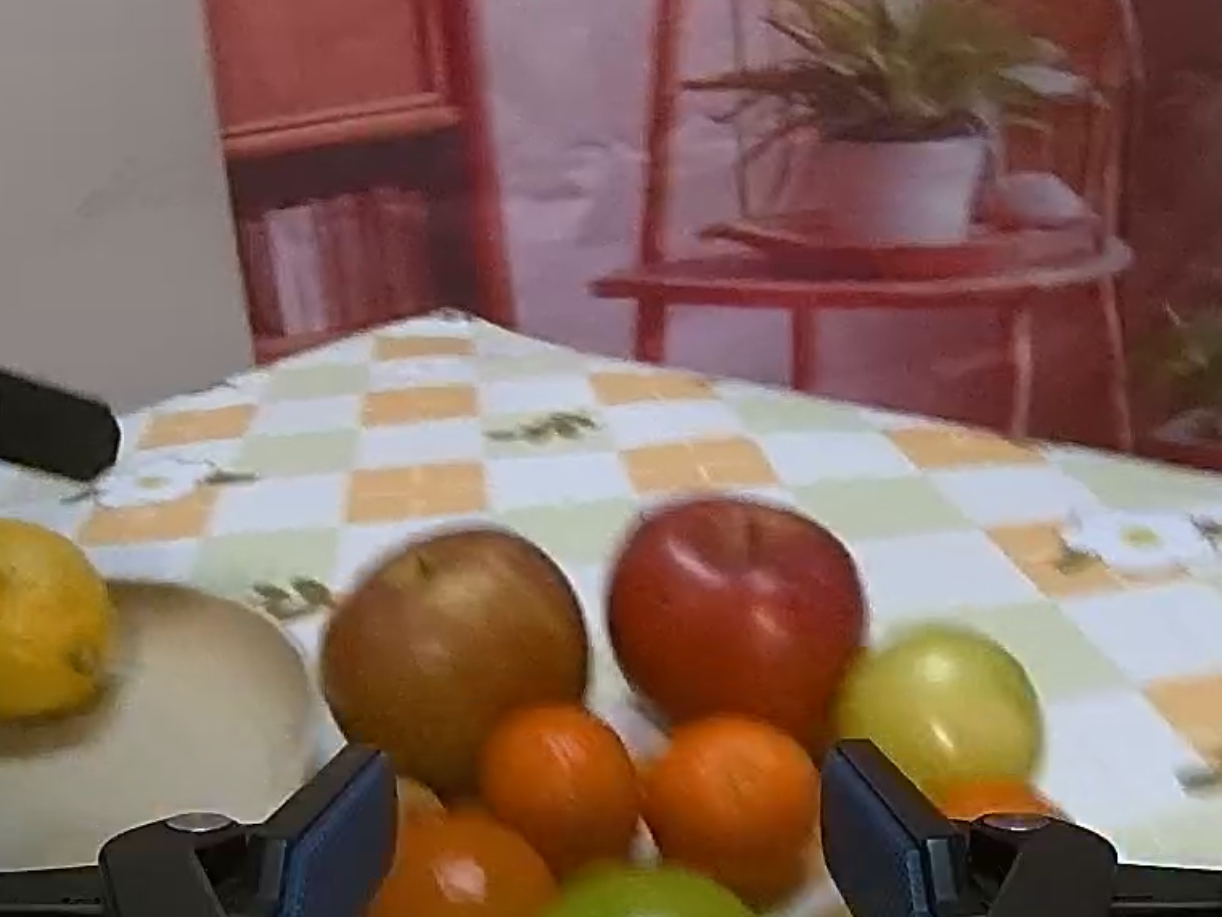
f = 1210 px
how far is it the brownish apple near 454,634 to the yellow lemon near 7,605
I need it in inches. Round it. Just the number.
5
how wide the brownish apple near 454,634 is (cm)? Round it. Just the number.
6
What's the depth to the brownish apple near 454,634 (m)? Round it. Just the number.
0.27
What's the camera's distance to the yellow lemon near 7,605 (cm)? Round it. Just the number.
31
